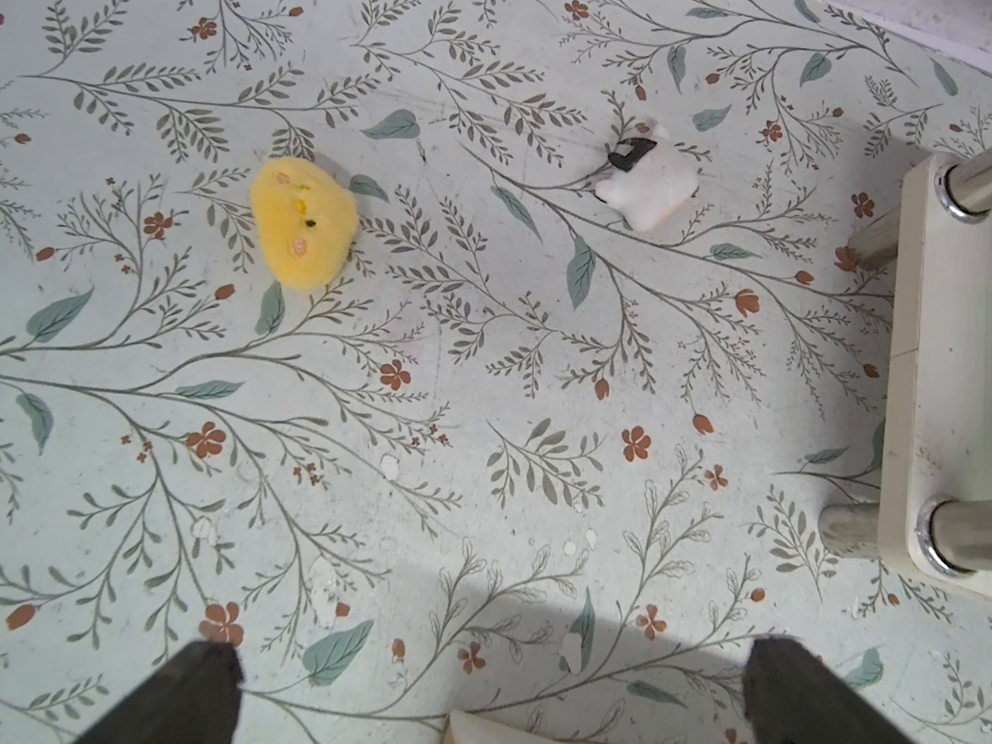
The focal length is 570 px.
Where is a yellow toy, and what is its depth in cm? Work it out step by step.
Position in the image: (306, 218)
Edges: (294, 157), (319, 286)
Span in the image = √((319 − 294)² + (286 − 157)²) = 131 px
Real span ≈ 6.1 cm
Depth = focal length × real span / span in the image = 570 × 6.1 / 131 = 26.5 cm
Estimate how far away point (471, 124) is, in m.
0.321
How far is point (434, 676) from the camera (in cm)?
24.8
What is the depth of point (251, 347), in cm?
27.3
